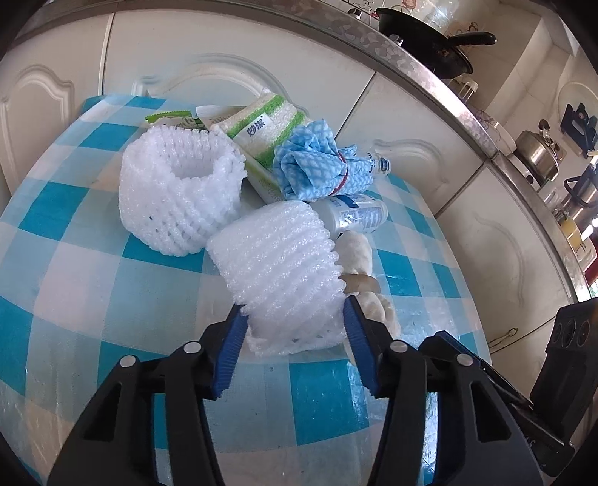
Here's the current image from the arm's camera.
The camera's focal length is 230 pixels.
**Question:** depth of the surface at x=144, y=346
I need it in cm. Roughly is fine. Tell me briefly.
**Answer:** 10 centimeters, roughly.

**Question:** How much distance lies between the surface at x=289, y=64 and the surface at x=144, y=346, point to point (cm)? Roughly is fine. Tell me briefly.
**Answer:** About 35 centimeters apart.

**Question:** Does the surface at x=399, y=68 lie beyond 60 centimeters of the camera? (Y/N)
**Answer:** N

**Question:** Quick one: depth of the surface at x=441, y=366 (cm)? Roughly is fine. Tell me briefly.
**Answer:** Somewhere near 7 centimeters.

**Question:** Quick one: the surface at x=291, y=128 or the surface at x=451, y=162, which is farther out from the camera? Answer in a sentence.
**Answer:** It's the surface at x=451, y=162.

**Question:** How far do you reckon the surface at x=399, y=68 is from the surface at x=451, y=162 (cm)? Roughly is fine. Answer in a sentence.
**Answer:** They're about 29 centimeters apart.

